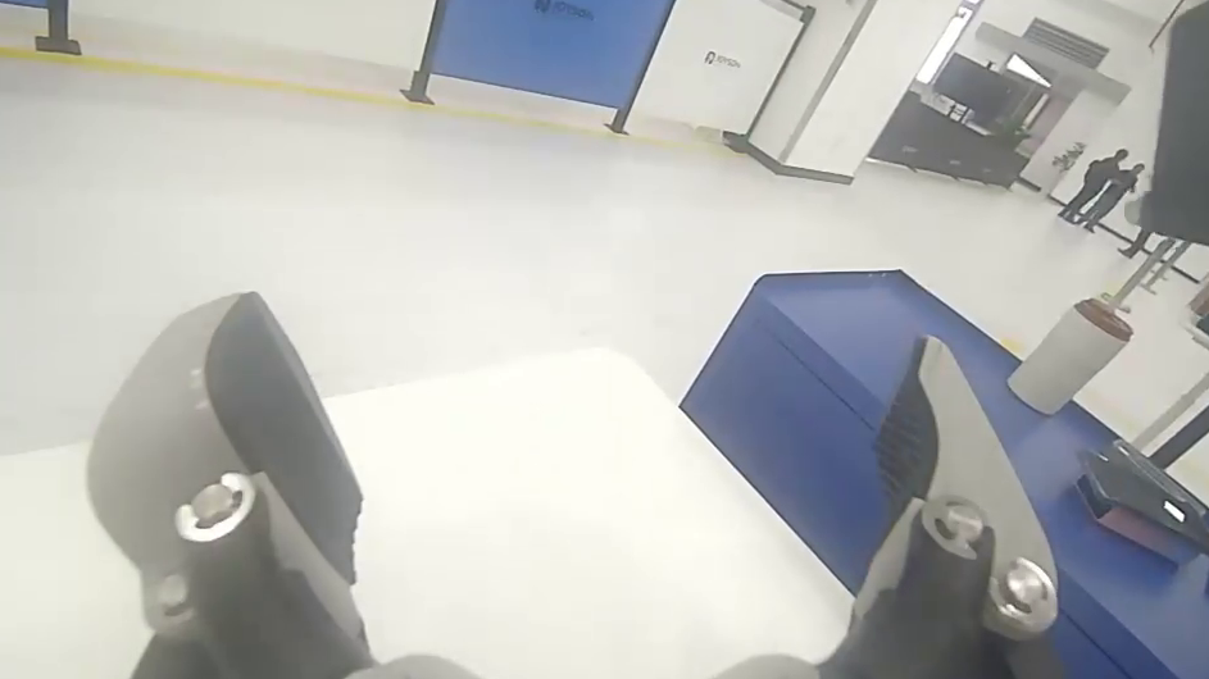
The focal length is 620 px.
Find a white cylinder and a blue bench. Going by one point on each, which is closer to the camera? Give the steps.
White cylinder: at (1073, 354), depth ≈ 78.2 cm
Blue bench: at (839, 354), depth ≈ 70.9 cm
Compare the depths: 70.9 < 78.2
Closer: blue bench
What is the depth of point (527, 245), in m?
2.365
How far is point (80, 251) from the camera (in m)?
1.476
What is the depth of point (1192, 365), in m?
3.648
